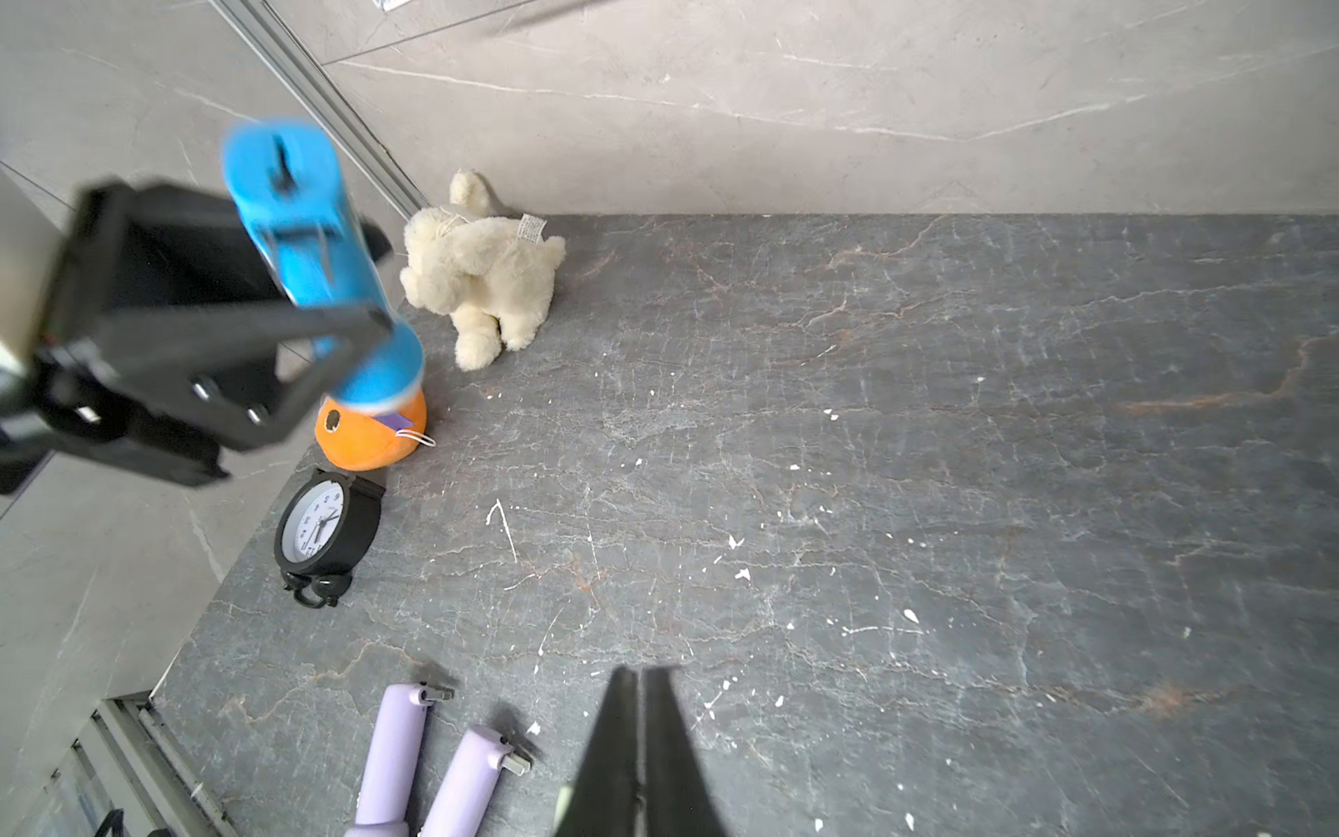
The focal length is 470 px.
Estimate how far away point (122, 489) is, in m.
0.543
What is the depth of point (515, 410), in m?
0.517
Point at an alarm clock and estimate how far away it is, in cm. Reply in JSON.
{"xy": [323, 524], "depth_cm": 50.7}
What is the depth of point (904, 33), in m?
0.337
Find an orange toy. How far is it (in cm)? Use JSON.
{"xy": [366, 439], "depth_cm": 47.8}
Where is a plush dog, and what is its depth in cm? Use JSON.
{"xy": [479, 276], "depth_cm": 50.7}
